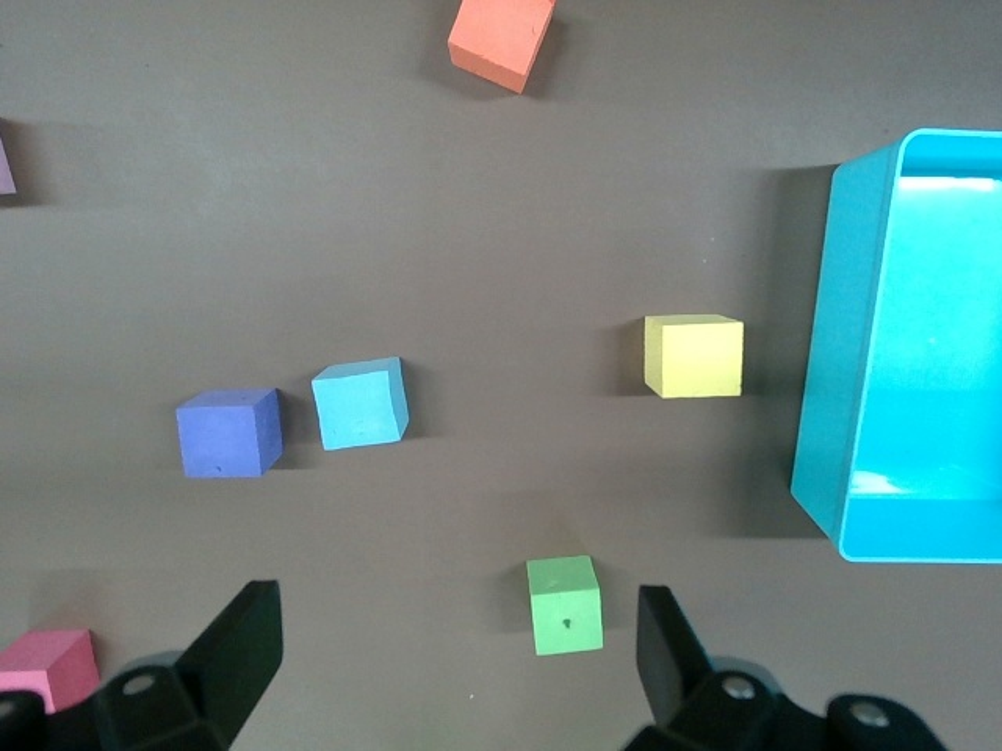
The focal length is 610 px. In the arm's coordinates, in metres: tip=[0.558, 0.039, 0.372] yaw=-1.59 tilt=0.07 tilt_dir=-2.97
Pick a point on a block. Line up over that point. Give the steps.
Block: pixel (227, 429)
Spot straight below the gripper: (482, 365)
Error right in the image: about -0.204 m
Error up in the image: about -0.039 m
Image right, in the arm's axes = (cos(yaw), sin(yaw)) = (cos(-1.59), sin(-1.59)) = (-0.019, -1.000)
Image up, in the arm's axes = (-sin(yaw), cos(yaw)) = (1.000, -0.019)
Move = error right * image right + error up * image up = -0.204 * (-0.019, -1.000) + (-0.039) * (1.000, -0.019) = (-0.035, 0.205) m
Goal = tip + move = (0.558, 0.039) + (-0.035, 0.205) = (0.523, 0.244) m
Distance to move = sqrt((-0.035)^2 + 0.205^2) = 0.208 m
Lined up before moving (within 0.02 m)? 0.208 >= 0.02, so no
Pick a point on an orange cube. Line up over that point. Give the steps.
Orange cube: pixel (495, 38)
Spot straight below the gripper: (482, 365)
Error right in the image: about 0.015 m
Error up in the image: about 0.247 m
Image right, in the arm's axes = (cos(yaw), sin(yaw)) = (cos(-1.59), sin(-1.59)) = (-0.019, -1.000)
Image up, in the arm's axes = (-sin(yaw), cos(yaw)) = (1.000, -0.019)
Move = error right * image right + error up * image up = 0.015 * (-0.019, -1.000) + 0.247 * (1.000, -0.019) = (0.247, -0.020) m
Goal = tip + move = (0.558, 0.039) + (0.247, -0.020) = (0.805, 0.019) m
Distance to move = sqrt(0.247^2 + (-0.020)^2) = 0.248 m
Lined up before moving (within 0.02 m)? 0.248 >= 0.02, so no
